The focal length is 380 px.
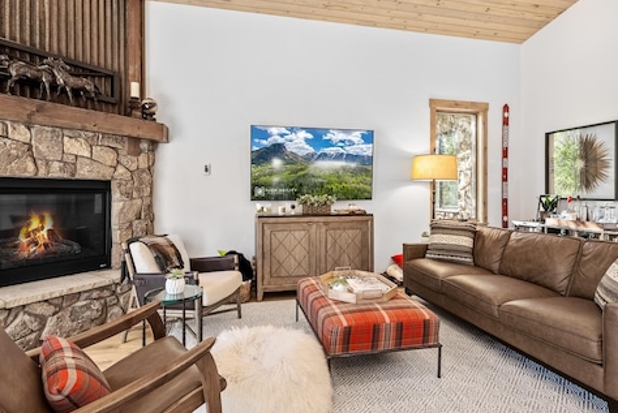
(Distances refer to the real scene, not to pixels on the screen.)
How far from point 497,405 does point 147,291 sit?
93.5 inches

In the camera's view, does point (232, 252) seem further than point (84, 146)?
Yes

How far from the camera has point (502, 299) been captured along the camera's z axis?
2.58m

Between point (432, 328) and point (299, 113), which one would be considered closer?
point (432, 328)

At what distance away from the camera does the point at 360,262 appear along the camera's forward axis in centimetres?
428

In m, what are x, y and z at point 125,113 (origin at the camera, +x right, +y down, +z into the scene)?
(-1.88, -0.96, 3.88)

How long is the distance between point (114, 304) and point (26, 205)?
42.8 inches

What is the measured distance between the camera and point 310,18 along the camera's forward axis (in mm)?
4514

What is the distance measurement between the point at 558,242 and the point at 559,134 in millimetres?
2439

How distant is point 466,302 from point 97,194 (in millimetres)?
3399

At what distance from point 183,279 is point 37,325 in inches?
49.9

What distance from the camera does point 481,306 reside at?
2.71 meters

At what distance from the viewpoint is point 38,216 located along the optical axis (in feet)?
10.5

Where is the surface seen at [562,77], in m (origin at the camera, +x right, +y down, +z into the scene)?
(3.19, -1.63, 4.65)

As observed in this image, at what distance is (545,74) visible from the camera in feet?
16.0

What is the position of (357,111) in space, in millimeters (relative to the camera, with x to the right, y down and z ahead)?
(621, -1211, 4736)

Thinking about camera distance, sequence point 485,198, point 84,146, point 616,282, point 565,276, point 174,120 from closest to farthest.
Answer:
point 616,282
point 565,276
point 84,146
point 174,120
point 485,198

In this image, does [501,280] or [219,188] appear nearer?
[501,280]

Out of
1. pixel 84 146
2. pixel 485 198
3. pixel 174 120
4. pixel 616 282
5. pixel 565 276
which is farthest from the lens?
pixel 485 198

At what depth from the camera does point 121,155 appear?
3684 millimetres

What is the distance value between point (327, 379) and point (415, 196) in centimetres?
339

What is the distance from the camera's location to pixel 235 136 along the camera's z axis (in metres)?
4.39

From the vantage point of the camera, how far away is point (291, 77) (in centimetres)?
452
